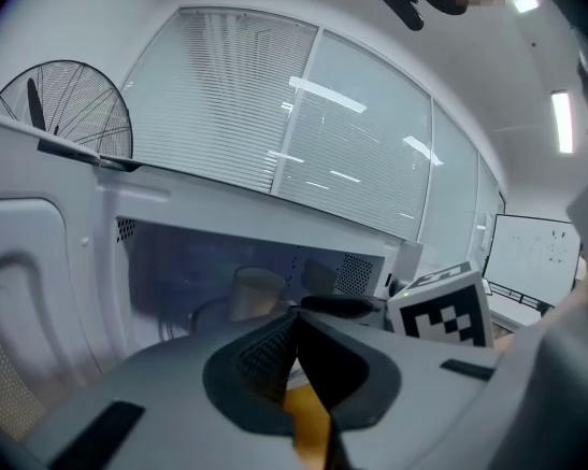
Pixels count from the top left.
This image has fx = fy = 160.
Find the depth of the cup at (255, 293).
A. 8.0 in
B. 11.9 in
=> A.
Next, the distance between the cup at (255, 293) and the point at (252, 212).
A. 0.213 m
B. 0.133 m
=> B.
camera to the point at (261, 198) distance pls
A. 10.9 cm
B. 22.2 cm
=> A.
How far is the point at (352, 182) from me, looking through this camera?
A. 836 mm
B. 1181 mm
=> A.
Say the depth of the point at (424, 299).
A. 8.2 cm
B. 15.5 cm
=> A.
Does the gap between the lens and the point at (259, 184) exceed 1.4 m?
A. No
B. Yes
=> A.
